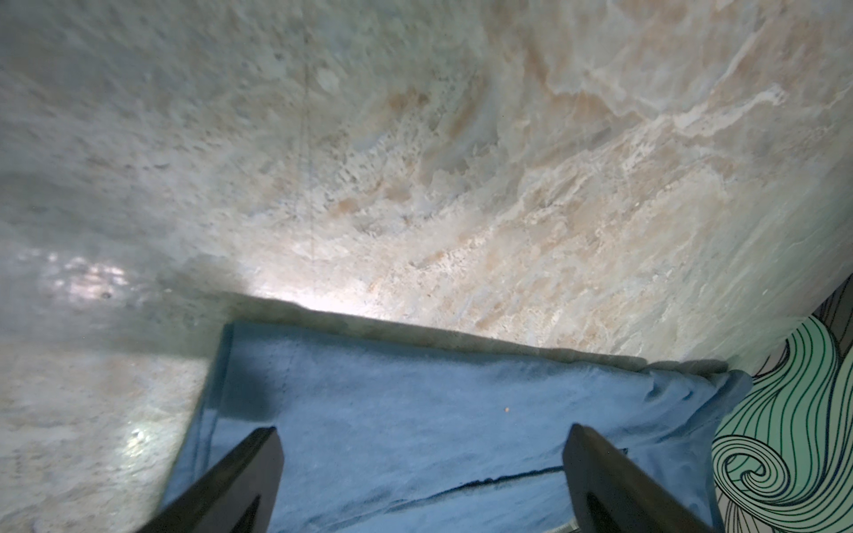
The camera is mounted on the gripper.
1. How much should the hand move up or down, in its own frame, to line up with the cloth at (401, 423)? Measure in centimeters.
4.3 cm down
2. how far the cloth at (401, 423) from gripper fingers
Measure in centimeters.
approx. 5.8 cm
